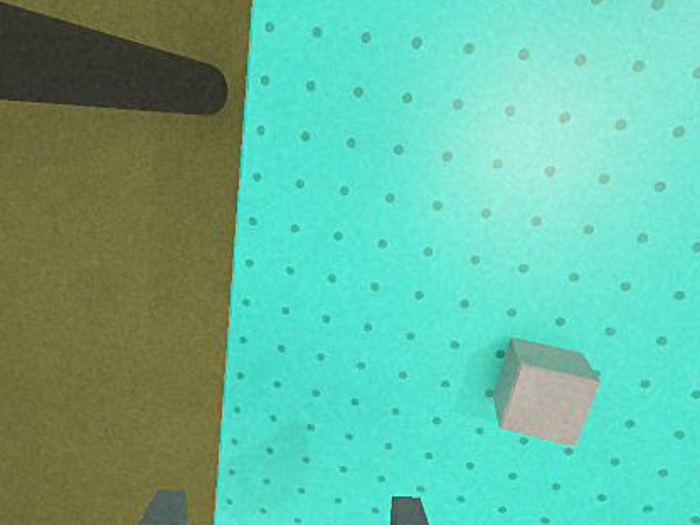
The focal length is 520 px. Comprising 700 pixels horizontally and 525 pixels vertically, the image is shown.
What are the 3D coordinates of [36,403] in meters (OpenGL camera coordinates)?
(-0.779, -0.348, -1.212)

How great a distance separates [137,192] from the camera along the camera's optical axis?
1.036m

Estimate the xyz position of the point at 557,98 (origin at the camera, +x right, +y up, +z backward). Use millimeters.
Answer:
(77, 61, -203)

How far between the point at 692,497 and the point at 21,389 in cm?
139.2

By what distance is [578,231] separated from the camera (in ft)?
0.698

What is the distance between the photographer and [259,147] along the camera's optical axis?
226 mm

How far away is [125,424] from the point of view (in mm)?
1181

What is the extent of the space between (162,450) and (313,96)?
1175 millimetres

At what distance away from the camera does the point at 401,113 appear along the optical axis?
21.3cm

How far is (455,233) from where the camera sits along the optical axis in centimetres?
22.1

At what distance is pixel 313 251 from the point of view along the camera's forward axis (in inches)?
9.16

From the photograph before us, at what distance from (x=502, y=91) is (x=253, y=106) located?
0.100 m

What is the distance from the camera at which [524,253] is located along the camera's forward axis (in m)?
0.218

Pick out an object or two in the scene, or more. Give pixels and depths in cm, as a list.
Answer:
- cube [544,391]: 19.9 cm
